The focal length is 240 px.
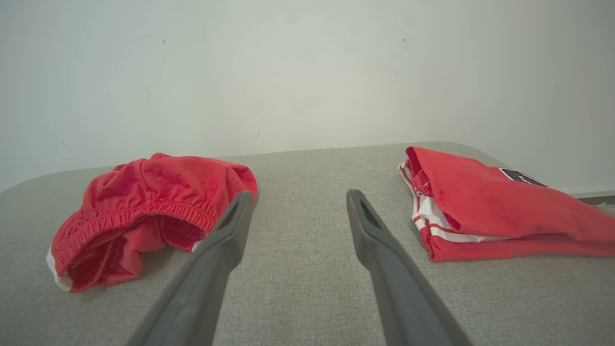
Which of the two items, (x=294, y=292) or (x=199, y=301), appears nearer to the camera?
(x=199, y=301)

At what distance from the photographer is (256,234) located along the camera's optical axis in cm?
27.1

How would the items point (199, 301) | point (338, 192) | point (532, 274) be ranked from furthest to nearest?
point (338, 192)
point (532, 274)
point (199, 301)

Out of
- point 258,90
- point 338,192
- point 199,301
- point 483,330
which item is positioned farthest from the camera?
point 258,90

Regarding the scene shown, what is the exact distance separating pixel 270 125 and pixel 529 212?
0.574 m

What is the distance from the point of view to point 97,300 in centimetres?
21.8

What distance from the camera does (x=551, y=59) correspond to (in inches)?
21.97

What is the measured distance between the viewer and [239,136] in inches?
26.28

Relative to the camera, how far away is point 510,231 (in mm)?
218

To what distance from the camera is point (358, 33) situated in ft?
1.796

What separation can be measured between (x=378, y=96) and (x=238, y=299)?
58.5 centimetres

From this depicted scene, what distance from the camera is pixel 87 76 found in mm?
586

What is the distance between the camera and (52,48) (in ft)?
1.809

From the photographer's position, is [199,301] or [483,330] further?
[483,330]

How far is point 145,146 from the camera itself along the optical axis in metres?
0.679

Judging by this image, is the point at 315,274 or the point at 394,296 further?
the point at 315,274

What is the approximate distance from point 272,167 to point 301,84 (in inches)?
11.73

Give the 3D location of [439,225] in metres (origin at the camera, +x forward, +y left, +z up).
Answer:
(0.236, -0.132, -0.035)

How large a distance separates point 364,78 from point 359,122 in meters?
0.109

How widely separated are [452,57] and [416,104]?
5.13 inches

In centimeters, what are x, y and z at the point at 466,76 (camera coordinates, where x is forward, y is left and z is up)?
(58.6, -40.0, 28.9)

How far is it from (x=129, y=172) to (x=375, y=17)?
588mm

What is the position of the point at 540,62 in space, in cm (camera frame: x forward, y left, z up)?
(56.3, -58.3, 32.1)
